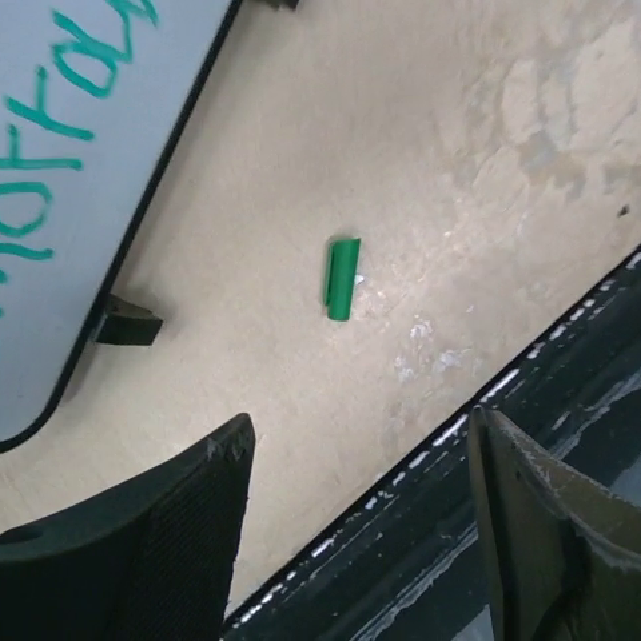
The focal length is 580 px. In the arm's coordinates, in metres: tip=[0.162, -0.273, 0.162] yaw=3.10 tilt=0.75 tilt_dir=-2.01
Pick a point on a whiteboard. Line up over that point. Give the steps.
Whiteboard: at (6, 100)
Spot straight below the gripper: (285, 332)
Gap right in the picture ≈ -0.091 m
Gap up in the picture ≈ 0.086 m
Picture right, in the arm's axes = (cos(yaw), sin(yaw)) = (cos(3.10), sin(3.10)) = (-0.999, 0.042)
Picture up, in the arm's axes = (-sin(yaw), cos(yaw)) = (-0.042, -0.999)
Move = gap right × picture right + gap up × picture up = -0.091 × (-0.999, 0.042) + 0.086 × (-0.042, -0.999) = (0.087, -0.090) m
New position = tip + move = (0.162, -0.273) + (0.087, -0.090) = (0.249, -0.363) m
Distance to move = √(0.087² + (-0.090)²) = 0.125 m
Lined up before the move (within 0.02 m)? 0.125 ≥ 0.02, so no
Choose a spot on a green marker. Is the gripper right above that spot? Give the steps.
Green marker: at (345, 247)
Spot straight below the gripper: (285, 332)
Gap right in the picture ≈ 0.028 m
Gap up in the picture ≈ 0.042 m
Picture right, in the arm's axes = (cos(yaw), sin(yaw)) = (cos(3.10), sin(3.10)) = (-0.999, 0.042)
Picture up, in the arm's axes = (-sin(yaw), cos(yaw)) = (-0.042, -0.999)
Move = gap right × picture right + gap up × picture up = 0.028 × (-0.999, 0.042) + 0.042 × (-0.042, -0.999) = (-0.030, -0.041) m
New position = tip + move = (0.162, -0.273) + (-0.030, -0.041) = (0.132, -0.314) m
Distance to move = √((-0.030)² + (-0.041)²) = 0.051 m
Lined up (within 0.02 m)? 0.051 ≥ 0.02, so no
